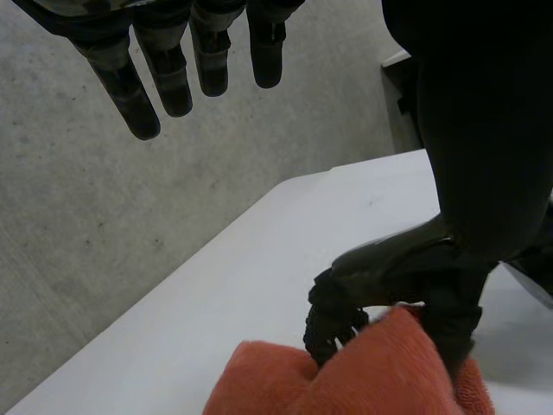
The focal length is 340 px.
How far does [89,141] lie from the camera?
63.7cm

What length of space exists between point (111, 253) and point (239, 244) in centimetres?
24.8

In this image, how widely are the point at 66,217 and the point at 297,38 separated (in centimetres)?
93.6

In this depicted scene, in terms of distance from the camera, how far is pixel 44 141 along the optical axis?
58.3 centimetres

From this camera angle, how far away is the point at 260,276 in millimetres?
547

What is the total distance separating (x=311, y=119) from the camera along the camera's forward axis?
3.866ft

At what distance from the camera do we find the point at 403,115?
1.826 meters

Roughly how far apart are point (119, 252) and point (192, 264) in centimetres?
14.7

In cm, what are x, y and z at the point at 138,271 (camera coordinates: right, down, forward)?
(-28.1, 12.5, 68.5)

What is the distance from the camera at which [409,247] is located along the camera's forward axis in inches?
7.94

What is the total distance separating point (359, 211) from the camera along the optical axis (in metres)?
0.606

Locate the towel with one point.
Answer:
(381, 379)

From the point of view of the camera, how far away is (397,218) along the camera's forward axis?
1.731 feet

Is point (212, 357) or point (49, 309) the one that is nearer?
point (212, 357)

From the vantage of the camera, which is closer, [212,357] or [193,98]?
[212,357]

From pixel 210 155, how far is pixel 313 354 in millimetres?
665

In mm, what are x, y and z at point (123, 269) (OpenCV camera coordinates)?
(-302, 115, 662)

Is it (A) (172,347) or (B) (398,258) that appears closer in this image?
(B) (398,258)
